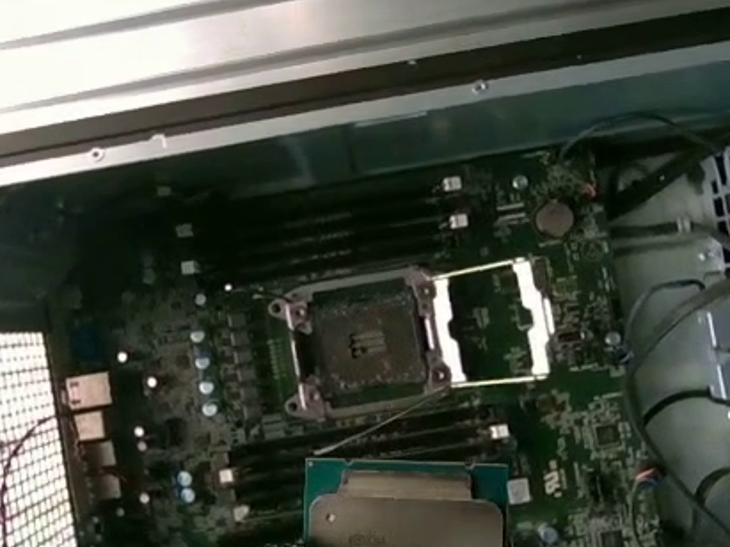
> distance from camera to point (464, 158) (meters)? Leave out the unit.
0.396
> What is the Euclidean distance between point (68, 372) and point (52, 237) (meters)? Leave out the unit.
0.082
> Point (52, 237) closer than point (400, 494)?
no
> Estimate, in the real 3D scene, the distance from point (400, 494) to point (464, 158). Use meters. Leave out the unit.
0.271
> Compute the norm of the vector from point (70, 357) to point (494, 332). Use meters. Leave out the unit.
0.232
